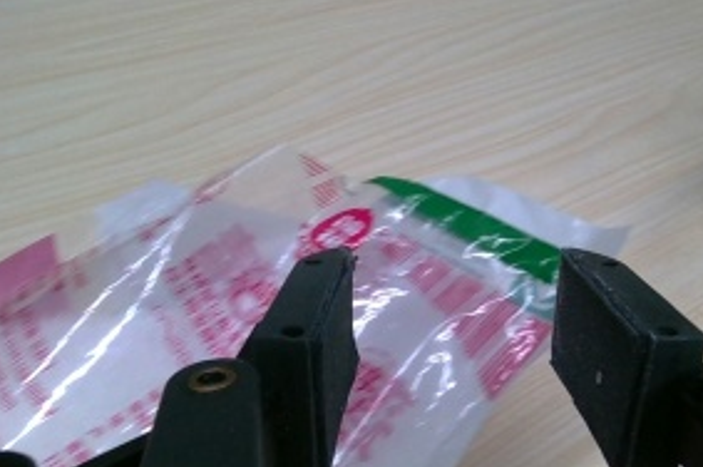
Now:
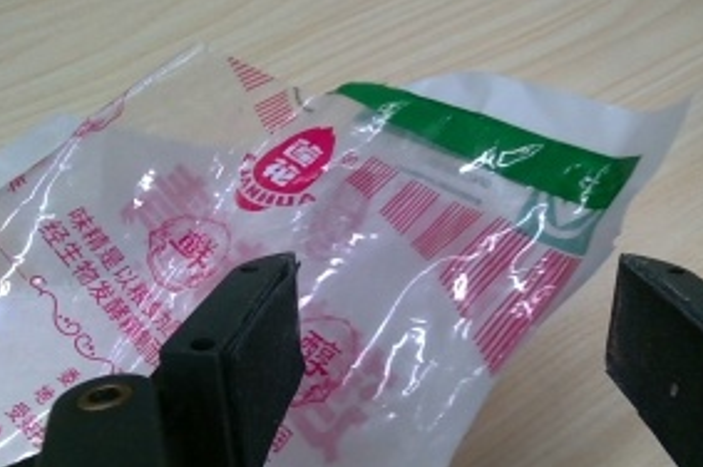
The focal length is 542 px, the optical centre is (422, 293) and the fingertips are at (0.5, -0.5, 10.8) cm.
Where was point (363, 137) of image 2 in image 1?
[394, 219]
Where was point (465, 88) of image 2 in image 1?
[472, 191]
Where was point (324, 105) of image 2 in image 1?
[362, 191]
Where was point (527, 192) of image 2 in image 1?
[517, 274]
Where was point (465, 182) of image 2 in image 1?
[471, 261]
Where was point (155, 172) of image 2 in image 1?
[238, 233]
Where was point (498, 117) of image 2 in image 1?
[497, 217]
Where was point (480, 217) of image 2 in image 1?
[483, 288]
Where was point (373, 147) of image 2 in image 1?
[402, 227]
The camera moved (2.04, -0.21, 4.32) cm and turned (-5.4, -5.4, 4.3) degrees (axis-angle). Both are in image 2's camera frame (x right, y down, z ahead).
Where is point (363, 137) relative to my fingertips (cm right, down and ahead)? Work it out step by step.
Match in image 1: (394, 219)
Lens distortion: small
Corrected for the turn = (394, 219) rotated by (5.4, 5.4, -4.3) degrees = (438, 167)
Parallax in x = 438 − 363 = 75 px
Pixels from centre = 438 − 422 = 16 px
Depth = (focal length × move right − pixels from centre × move ahead) ÷ parallax = (542 × 2.04 − 16 × 4.32) ÷ 75 = (1105.68 − 69.12) ÷ 75 = 1036.56 ÷ 75 = 13.8 cm
Right of the camera = (x − centre x) × depth ÷ focal length = (363 − 422) × 13.8 ÷ 542 = -1.5 cm
Down from the camera = (y − centre y) × depth ÷ focal length = (137 − 293) × 13.8 ÷ 542 = -4.0 cm
From the fingertips = (right, down, depth) − fingertips = (-1.5, -4.0, 13.8) − (0.5, -0.5, 10.8) = (-2.0, -3.5, 3.0) cm
Between the fingers? no
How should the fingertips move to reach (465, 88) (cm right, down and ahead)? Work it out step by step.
Match in image 1: (472, 191)
Lens distortion: small
Corrected for the turn = (472, 191) rotated by (5.4, 5.4, -4.3) degrees = (516, 130)
Parallax in x = 516 − 465 = 51 px
Pixels from centre = 516 − 422 = 94 px
Depth = (focal length × move right − pixels from centre × move ahead) ÷ parallax = (542 × 2.04 − 94 × 4.32) ÷ 51 = (1105.68 − 406.08) ÷ 51 = 699.6 ÷ 51 = 13.7 cm
Right of the camera = (x − centre x) × depth ÷ focal length = (465 − 422) × 13.7 ÷ 542 = 1.1 cm
Down from the camera = (y − centre y) × depth ÷ focal length = (88 − 293) × 13.7 ÷ 542 = -5.2 cm
From the fingertips = (right, down, depth) − fingertips = (1.1, -5.2, 13.7) − (0.5, -0.5, 10.8) = (0.6, -4.7, 2.9) cm
Between the fingers? no
